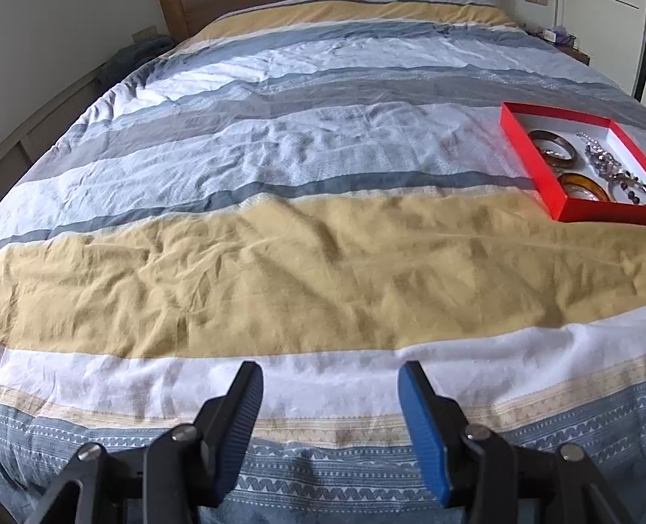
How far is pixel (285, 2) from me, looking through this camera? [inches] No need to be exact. Around 47 in.
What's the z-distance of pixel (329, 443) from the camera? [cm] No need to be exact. I'd say 18 cm.
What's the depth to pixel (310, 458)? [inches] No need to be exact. 6 in, roughly.
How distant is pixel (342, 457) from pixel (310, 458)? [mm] It comes to 18 mm.
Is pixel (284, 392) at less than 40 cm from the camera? Yes.
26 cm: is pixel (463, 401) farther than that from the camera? No.
